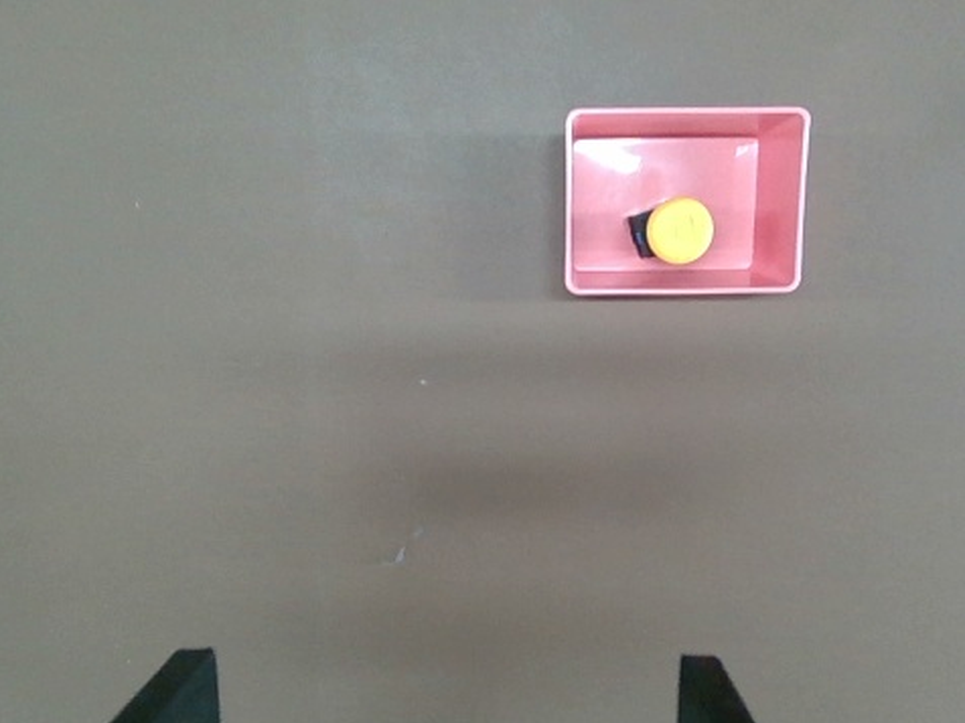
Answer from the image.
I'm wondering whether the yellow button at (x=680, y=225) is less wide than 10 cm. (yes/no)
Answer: Yes
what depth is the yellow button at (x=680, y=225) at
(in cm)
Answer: Roughly 46.0 cm
